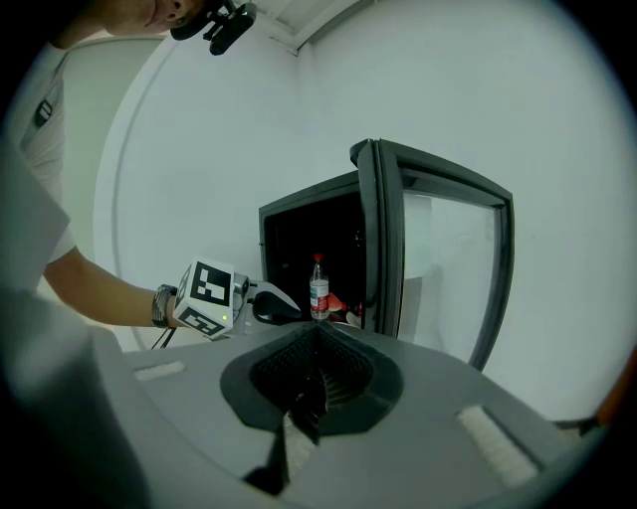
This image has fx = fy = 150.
the depth at pixel (376, 176) (millimetres)? No need to be exact. Answer: About 135 mm.
Need depth of pixel (278, 311) from the camera. In millimetres, please. No need to be exact. Answer: About 269 mm.
At what distance from the camera does pixel (187, 205) appear (millimetres)? No need to be exact. Answer: About 481 mm.
For this photo, is pixel (383, 134) or pixel (303, 157) closer to the camera? Answer: Pixel (383, 134).
What distance separates pixel (252, 119) from the camera (millimetres)? No need to be exact. Answer: About 612 mm.
Less than 300 mm between the lens and pixel (276, 238)? Answer: No.
